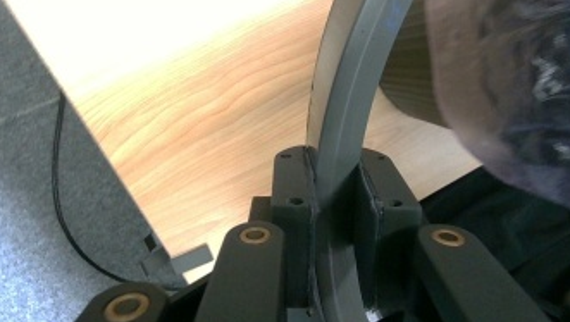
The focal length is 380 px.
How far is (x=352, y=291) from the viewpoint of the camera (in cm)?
10.2

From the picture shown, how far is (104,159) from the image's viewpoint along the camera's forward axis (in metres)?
0.973

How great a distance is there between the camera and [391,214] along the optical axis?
0.078 meters

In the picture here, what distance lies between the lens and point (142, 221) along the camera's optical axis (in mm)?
1030

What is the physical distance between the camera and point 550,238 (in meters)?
0.478

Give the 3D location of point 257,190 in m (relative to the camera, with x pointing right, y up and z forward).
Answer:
(-0.030, -0.032, 0.416)

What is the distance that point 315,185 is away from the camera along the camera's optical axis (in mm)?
94

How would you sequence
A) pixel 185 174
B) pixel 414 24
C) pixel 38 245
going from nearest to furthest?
pixel 414 24 < pixel 185 174 < pixel 38 245

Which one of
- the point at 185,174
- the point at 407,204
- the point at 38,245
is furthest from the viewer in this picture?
the point at 38,245

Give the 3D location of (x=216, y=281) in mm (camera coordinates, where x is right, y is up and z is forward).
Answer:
(-11, -20, 62)

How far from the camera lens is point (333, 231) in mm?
97

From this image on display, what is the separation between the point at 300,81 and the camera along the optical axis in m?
0.399

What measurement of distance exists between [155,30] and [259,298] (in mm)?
354

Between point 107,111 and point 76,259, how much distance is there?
32.16 inches

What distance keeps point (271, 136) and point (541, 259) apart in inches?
15.18

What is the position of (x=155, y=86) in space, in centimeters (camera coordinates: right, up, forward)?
(-12.6, 7.2, 37.0)

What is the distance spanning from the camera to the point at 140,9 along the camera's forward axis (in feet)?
1.154

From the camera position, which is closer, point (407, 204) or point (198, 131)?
point (407, 204)

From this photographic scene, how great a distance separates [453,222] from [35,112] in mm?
950

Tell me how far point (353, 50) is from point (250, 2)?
0.321 meters

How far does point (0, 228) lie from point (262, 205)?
3.702 feet

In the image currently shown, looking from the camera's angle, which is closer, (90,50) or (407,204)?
(407,204)

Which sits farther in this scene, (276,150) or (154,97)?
(276,150)
